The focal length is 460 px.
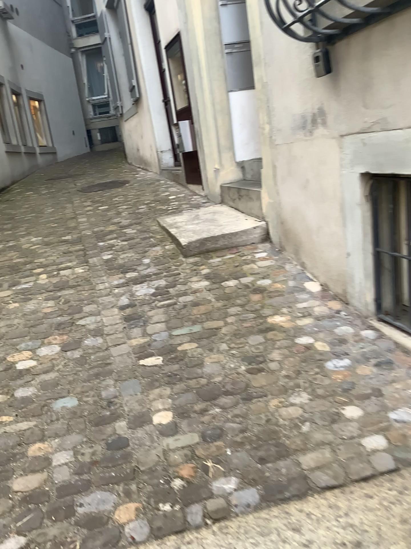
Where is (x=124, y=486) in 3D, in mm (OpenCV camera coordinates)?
(-266, 720, 1506)

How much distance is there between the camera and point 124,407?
1868mm

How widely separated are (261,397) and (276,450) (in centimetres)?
29

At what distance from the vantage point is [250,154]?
4.41 m

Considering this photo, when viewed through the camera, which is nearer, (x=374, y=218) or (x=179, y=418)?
(x=179, y=418)

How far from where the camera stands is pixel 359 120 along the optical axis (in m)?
2.05

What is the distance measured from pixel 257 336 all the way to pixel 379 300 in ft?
2.18

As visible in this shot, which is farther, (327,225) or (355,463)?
(327,225)

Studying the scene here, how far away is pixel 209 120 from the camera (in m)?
4.27

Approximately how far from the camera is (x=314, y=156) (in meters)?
2.50

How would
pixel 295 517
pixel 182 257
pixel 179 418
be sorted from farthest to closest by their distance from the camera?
pixel 182 257 → pixel 179 418 → pixel 295 517

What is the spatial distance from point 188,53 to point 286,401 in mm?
3704

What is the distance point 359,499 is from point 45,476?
104cm

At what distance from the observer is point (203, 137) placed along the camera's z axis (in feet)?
14.5

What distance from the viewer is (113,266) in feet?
10.7

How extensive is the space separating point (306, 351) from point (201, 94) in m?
3.04

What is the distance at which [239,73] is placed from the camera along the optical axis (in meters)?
4.21

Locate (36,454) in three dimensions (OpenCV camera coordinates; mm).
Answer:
(-619, 685, 1679)

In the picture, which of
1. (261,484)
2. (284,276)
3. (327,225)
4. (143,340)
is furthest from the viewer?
(284,276)

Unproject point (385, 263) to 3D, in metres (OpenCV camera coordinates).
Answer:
(0.90, -0.02, 2.26)

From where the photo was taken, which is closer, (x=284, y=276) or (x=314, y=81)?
(x=314, y=81)

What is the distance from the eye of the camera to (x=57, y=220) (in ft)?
15.6

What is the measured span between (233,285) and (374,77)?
1.37 metres
